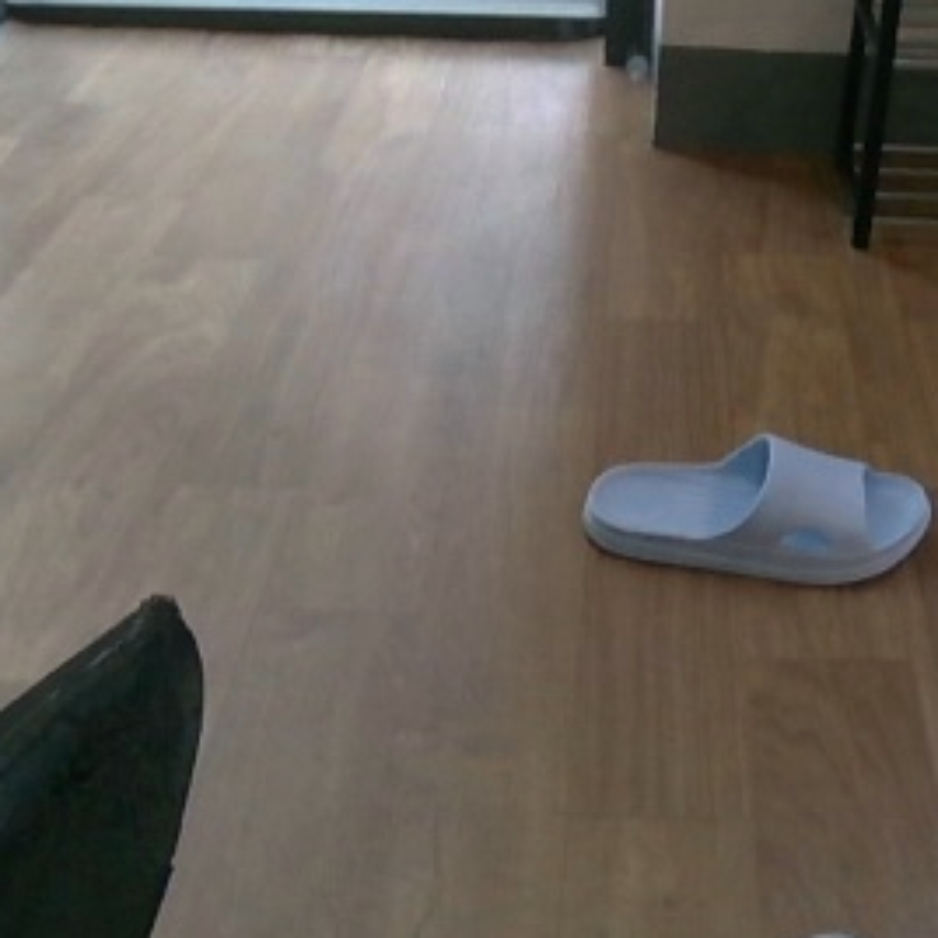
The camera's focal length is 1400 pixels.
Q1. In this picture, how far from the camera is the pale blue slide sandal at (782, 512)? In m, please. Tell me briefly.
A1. Measured from the camera, the pale blue slide sandal at (782, 512) is 0.858 m away.

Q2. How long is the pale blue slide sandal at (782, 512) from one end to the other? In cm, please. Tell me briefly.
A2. The actual length of the pale blue slide sandal at (782, 512) is close to 21.2 cm.

